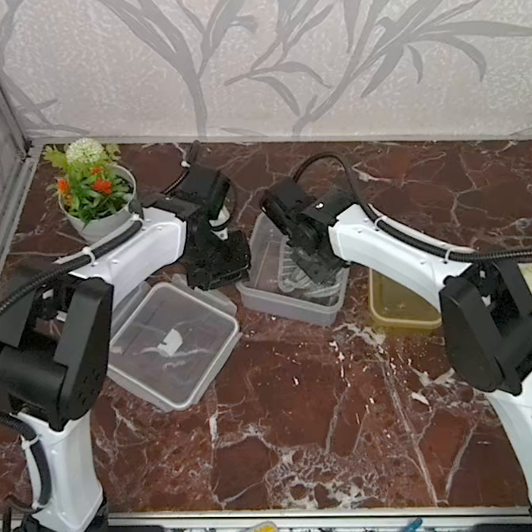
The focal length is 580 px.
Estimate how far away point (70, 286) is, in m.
0.540
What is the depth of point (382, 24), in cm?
106.7
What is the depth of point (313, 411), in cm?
88.1
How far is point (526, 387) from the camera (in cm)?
60.1
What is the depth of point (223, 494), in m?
0.804
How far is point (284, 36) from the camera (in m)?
1.085
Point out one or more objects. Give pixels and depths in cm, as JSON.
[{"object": "clear lunch box lid", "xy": [174, 346], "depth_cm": 94.4}, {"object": "green artificial plant with flowers", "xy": [89, 185], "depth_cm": 94.3}]
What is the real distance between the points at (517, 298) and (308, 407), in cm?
41.2
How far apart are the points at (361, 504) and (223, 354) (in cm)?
28.8
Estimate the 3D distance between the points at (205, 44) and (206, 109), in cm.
15.7
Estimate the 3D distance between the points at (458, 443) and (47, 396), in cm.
60.7
